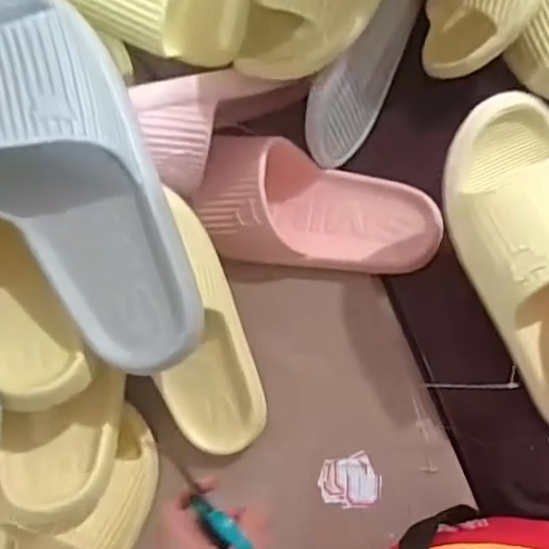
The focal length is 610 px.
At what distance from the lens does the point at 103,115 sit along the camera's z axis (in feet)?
1.481

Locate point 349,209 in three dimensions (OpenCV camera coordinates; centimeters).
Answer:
(7.4, -5.8, 57.8)

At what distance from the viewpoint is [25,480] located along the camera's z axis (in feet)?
1.613

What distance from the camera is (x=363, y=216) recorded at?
22.50 inches

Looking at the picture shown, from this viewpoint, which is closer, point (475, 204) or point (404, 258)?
point (475, 204)

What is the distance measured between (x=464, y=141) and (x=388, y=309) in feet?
0.569

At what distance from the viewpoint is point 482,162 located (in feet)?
1.435

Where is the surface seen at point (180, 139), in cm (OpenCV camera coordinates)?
(-6.5, -10.0, 52.1)

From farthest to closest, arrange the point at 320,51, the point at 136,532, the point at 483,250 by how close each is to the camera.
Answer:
the point at 136,532, the point at 320,51, the point at 483,250

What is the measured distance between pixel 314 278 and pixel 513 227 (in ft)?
0.657

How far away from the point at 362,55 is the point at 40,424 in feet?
1.320

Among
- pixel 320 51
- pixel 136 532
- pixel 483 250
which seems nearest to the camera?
pixel 483 250

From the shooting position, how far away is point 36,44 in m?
0.460

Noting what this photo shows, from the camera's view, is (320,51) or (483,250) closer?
(483,250)

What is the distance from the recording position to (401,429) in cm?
52.4

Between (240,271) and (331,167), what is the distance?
0.124 metres

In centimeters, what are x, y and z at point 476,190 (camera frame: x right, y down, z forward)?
(14.8, -6.0, 43.5)

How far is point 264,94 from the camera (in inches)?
21.49

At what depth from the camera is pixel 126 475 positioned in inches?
21.33

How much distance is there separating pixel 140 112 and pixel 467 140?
24.3 cm

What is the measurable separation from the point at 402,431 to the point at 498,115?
273mm

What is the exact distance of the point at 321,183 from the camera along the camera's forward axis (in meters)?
0.596
